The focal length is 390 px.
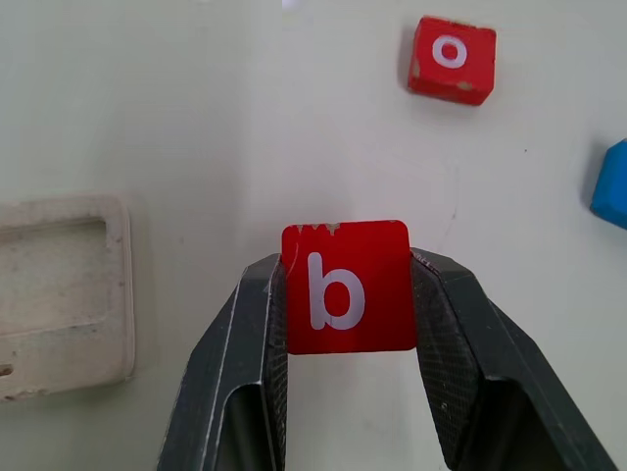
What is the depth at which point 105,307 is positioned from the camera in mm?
113

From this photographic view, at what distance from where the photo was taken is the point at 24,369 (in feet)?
0.346

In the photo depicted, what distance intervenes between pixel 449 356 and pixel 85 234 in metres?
0.108

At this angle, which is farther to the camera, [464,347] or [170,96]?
[170,96]

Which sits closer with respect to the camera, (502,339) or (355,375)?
(502,339)

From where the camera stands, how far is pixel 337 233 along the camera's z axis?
9.7 centimetres

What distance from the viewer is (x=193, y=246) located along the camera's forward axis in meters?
0.123

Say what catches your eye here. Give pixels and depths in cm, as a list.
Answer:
- blue block [611,184]: 13.0 cm

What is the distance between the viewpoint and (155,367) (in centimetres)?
11.1

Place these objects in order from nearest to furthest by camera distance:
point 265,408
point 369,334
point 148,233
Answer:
point 265,408 → point 369,334 → point 148,233

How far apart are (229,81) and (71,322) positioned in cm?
9.5

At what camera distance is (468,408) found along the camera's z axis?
0.061 meters

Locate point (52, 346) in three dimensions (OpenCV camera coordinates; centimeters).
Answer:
(-7.2, 3.1, 10.6)

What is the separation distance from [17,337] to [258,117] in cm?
10.0

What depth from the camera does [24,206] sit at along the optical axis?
0.119 meters

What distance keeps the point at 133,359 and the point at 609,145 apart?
7.08 inches

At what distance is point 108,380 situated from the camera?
108 millimetres

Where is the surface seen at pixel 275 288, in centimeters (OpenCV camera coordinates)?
(-0.7, 1.1, 8.2)
